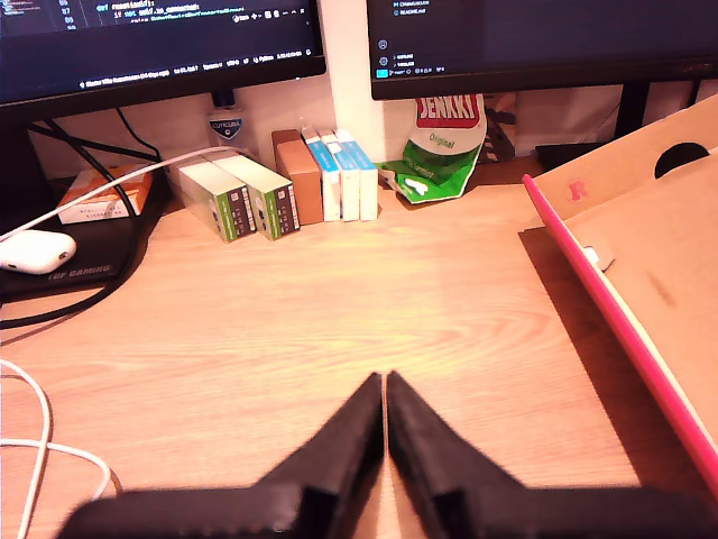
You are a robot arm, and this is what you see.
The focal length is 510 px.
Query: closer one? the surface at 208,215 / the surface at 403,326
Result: The surface at 403,326.
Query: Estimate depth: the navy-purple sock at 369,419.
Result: I'd need a view that shows the navy-purple sock, and this one doesn't.
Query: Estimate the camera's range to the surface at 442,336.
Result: 34.7 cm.
